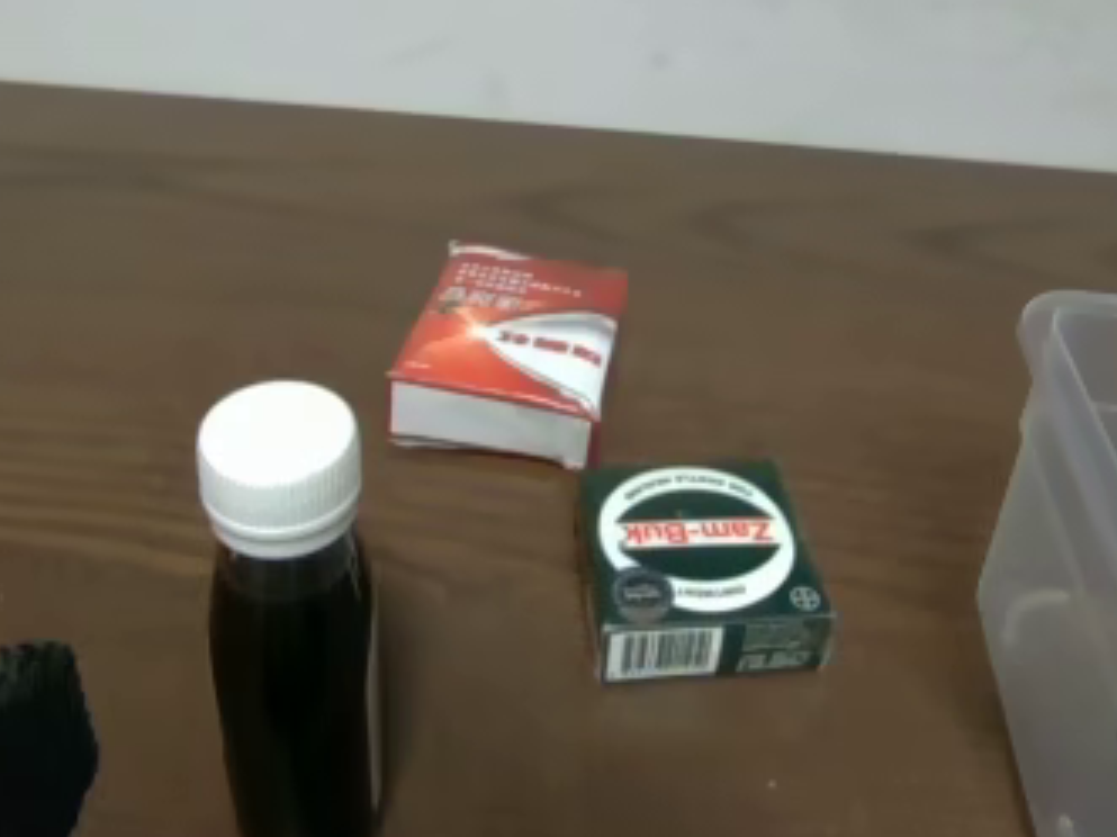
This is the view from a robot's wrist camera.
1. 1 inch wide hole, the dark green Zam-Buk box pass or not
no
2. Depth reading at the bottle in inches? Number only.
8
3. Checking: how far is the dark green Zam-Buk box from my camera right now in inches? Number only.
12
